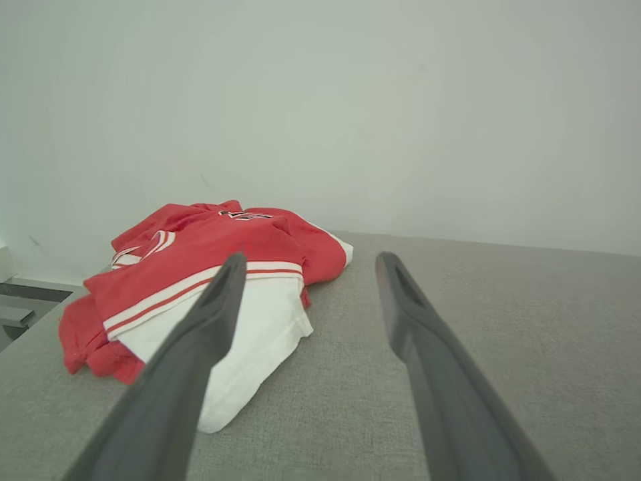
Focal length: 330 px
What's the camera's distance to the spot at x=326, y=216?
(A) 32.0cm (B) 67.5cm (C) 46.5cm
B
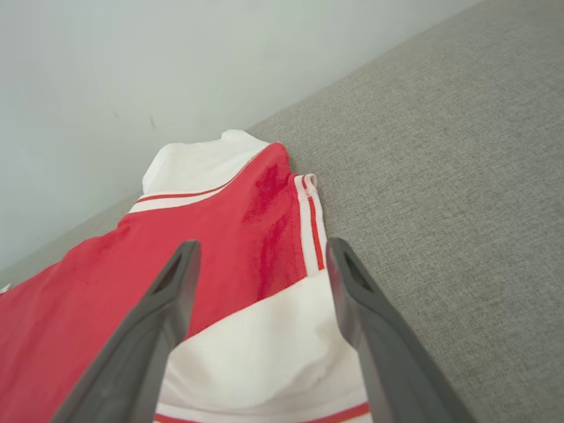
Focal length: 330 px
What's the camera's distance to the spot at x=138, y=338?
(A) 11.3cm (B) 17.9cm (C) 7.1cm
C
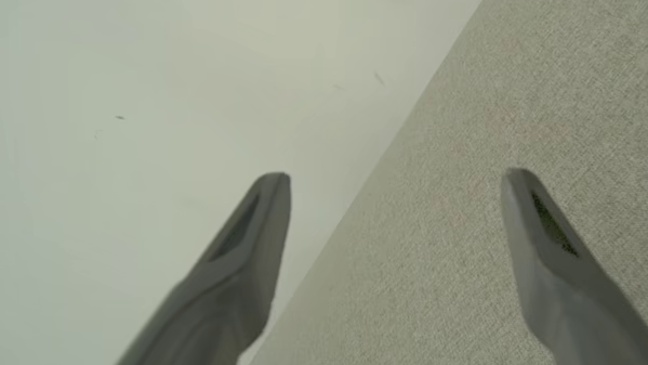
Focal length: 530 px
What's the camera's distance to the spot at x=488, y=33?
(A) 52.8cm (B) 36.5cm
B
